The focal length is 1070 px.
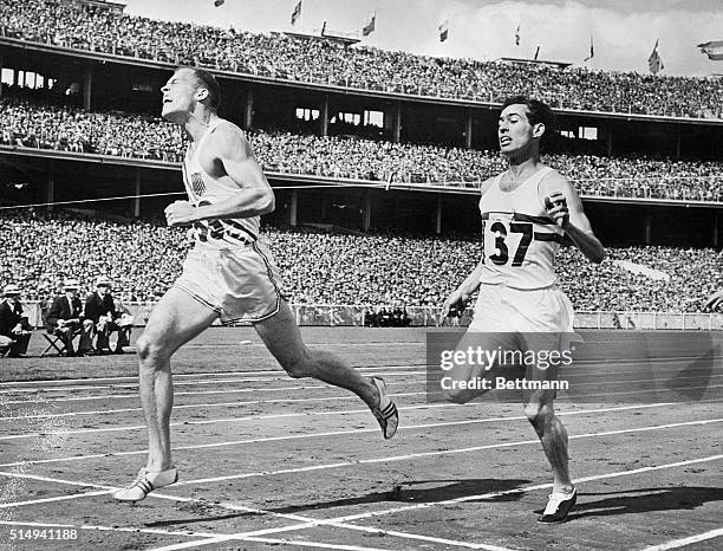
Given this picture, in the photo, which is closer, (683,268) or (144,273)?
(144,273)

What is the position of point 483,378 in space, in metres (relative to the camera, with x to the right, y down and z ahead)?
(0.65, 0.55, 5.64)

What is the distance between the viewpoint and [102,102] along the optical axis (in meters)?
45.9

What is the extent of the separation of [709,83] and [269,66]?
24.5 metres

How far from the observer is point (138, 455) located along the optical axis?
7.46 m

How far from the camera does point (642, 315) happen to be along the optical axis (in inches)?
1743

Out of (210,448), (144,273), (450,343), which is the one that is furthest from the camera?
(144,273)

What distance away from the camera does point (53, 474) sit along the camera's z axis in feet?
21.4

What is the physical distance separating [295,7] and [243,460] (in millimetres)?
50100

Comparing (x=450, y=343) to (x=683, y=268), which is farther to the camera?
(x=683, y=268)

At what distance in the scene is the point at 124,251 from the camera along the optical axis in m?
38.2

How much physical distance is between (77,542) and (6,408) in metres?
6.32

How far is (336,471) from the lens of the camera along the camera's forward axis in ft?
22.9

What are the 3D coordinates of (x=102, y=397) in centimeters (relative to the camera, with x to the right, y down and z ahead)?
(-290, 137, 1196)

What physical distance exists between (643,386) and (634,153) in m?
42.2

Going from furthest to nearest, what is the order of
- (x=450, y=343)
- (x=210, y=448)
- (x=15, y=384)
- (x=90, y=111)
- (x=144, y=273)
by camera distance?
(x=90, y=111), (x=144, y=273), (x=450, y=343), (x=15, y=384), (x=210, y=448)

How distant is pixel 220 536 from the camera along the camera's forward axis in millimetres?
4820

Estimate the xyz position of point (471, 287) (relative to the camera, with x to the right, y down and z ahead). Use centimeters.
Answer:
(62, 7, 598)

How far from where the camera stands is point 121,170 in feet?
146

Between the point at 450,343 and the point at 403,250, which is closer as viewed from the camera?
the point at 450,343

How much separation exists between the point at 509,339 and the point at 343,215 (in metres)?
43.6

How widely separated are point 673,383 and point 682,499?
1087 centimetres

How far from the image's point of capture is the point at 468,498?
5.99 meters
